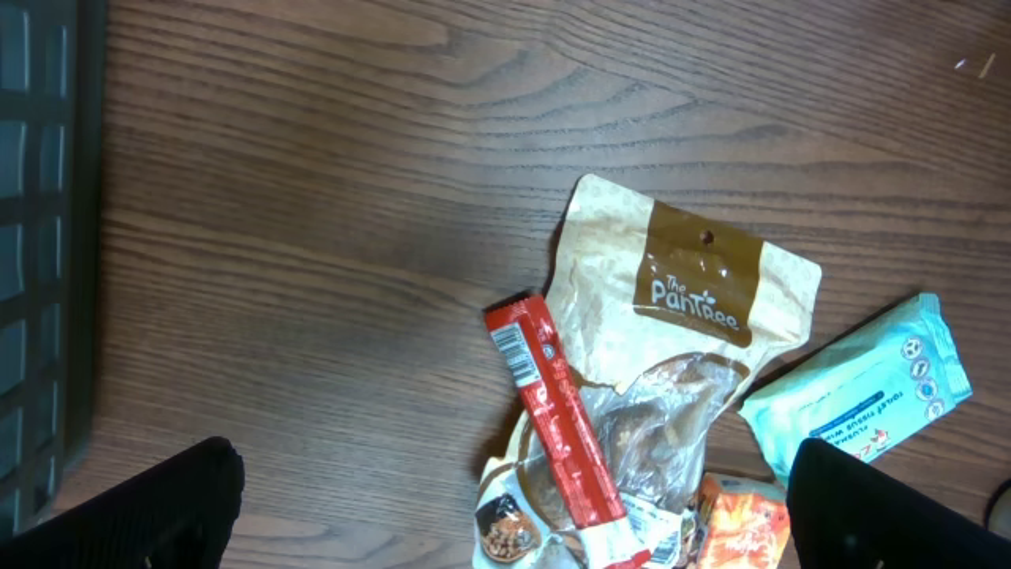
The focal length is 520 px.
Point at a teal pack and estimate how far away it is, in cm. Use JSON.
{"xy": [882, 381], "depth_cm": 29.3}
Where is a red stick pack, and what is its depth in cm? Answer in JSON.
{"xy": [522, 324], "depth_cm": 26.9}
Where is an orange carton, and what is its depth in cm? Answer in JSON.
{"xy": [743, 538], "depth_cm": 30.4}
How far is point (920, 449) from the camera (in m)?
0.34
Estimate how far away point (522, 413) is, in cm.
29.6
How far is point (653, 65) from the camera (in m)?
0.26
